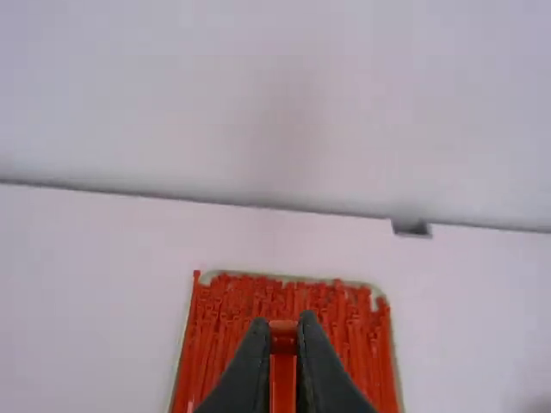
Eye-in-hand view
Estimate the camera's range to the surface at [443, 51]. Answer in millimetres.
360 mm

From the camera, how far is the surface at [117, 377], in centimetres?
37.4 cm

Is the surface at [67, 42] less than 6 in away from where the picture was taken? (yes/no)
no

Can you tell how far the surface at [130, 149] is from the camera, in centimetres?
47.8 cm

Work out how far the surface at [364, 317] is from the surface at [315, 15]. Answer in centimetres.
36.1 cm

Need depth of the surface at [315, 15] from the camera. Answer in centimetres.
33.5 cm

